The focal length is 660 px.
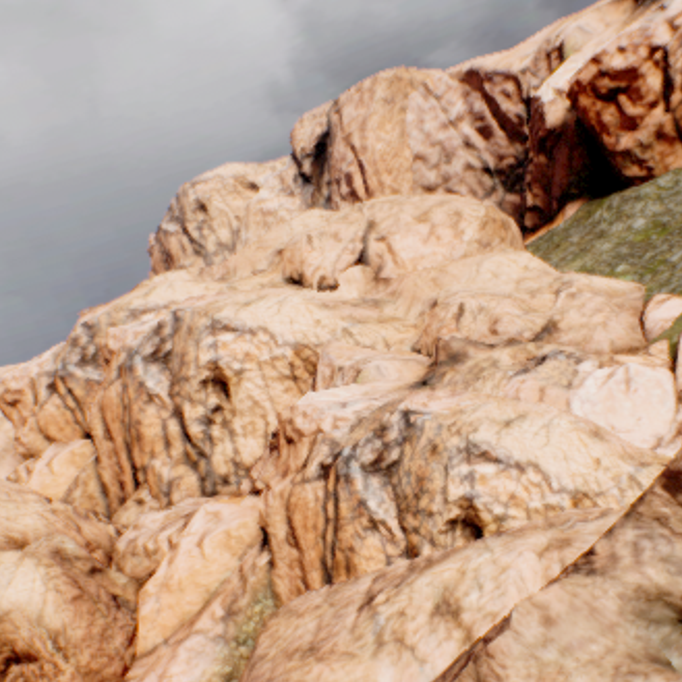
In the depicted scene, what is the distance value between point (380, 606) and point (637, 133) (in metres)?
56.8

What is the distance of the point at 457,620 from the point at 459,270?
44270 mm

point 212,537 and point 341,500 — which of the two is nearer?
point 341,500

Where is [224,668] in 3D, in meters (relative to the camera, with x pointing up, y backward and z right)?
(-13.66, -27.01, -4.74)

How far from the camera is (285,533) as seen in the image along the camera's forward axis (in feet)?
91.2

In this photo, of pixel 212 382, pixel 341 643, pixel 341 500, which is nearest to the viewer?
pixel 341 643

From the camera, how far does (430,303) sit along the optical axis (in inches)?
1812

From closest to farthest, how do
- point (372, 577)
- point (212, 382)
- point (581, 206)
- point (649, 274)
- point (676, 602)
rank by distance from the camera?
point (676, 602), point (372, 577), point (649, 274), point (212, 382), point (581, 206)

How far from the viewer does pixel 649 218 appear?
48.7 m

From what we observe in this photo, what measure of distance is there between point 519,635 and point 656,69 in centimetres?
5900

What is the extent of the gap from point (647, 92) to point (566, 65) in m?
17.8

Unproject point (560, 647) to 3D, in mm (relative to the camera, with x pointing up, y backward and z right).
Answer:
(-1800, -3613, 1287)

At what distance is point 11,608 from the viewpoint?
26226mm

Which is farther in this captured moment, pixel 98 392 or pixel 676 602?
pixel 98 392

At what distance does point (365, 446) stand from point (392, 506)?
2727mm

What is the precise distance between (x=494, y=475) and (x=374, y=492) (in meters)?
4.73

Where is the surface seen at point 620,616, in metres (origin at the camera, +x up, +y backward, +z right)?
(-1.67, -3.72, 1.70)

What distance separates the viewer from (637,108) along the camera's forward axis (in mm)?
54508

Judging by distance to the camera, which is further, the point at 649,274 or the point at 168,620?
the point at 649,274

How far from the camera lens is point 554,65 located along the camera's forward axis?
7371 cm

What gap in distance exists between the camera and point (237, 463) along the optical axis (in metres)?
43.7

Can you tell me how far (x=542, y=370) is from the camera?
27754mm

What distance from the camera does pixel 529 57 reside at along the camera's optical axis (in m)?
78.2
